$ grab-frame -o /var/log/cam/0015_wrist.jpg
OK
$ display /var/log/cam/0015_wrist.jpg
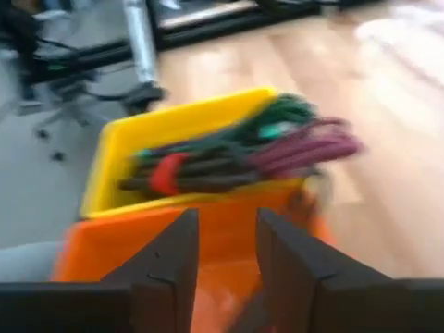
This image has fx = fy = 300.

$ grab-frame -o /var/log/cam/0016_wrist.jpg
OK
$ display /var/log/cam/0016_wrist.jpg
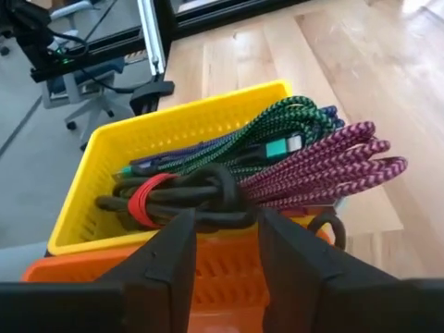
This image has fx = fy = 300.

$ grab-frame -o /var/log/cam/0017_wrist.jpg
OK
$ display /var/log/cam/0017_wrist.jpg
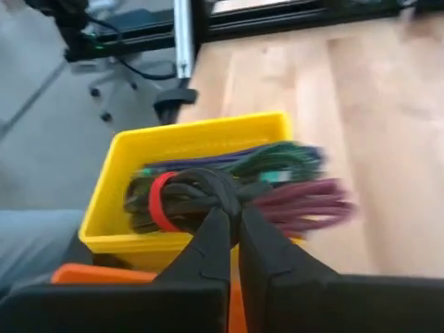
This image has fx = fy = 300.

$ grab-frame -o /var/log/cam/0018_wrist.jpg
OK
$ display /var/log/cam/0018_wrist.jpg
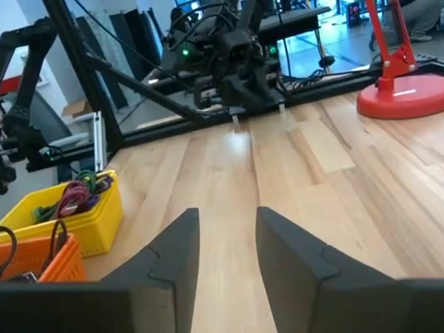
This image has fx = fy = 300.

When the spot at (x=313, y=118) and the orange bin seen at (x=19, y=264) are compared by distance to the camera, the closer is the orange bin seen at (x=19, y=264).
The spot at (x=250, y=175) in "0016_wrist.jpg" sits fourteen centimetres from the camera.
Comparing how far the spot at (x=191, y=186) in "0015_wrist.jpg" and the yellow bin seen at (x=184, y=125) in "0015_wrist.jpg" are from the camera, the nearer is the spot at (x=191, y=186) in "0015_wrist.jpg".
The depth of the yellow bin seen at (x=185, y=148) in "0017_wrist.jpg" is twenty-six centimetres.
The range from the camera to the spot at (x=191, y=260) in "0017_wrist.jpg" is seven centimetres.
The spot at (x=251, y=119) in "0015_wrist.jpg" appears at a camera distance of nineteen centimetres.
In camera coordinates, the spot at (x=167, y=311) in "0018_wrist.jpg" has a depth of five centimetres.
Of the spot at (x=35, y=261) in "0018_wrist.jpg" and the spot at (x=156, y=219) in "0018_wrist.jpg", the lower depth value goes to the spot at (x=35, y=261) in "0018_wrist.jpg".
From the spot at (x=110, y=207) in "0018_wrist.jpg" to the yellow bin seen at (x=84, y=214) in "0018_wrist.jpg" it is five centimetres.
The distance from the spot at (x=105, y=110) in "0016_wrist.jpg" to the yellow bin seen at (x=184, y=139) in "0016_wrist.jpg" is two hundred seven centimetres.
